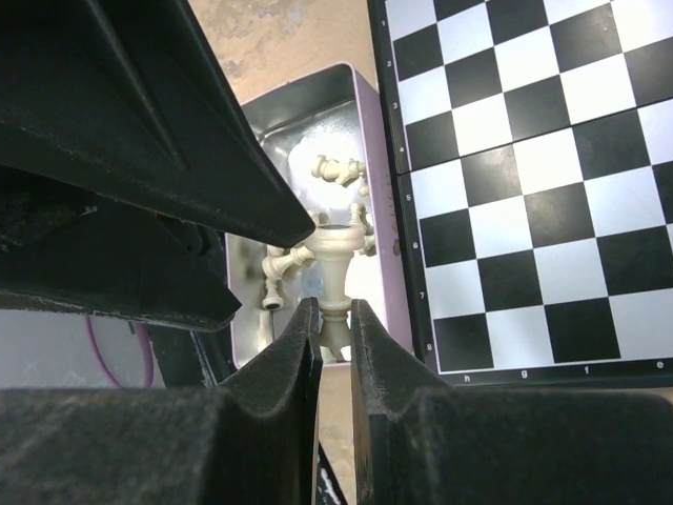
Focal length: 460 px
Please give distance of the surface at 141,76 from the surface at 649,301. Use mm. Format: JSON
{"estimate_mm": 241}

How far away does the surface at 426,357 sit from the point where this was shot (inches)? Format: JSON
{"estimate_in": 10.8}

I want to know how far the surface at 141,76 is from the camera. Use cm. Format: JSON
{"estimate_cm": 11.0}

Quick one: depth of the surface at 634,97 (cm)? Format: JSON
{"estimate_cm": 23.8}

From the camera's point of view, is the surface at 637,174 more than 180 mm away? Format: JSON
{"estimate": true}

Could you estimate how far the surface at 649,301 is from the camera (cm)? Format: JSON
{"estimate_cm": 22.3}

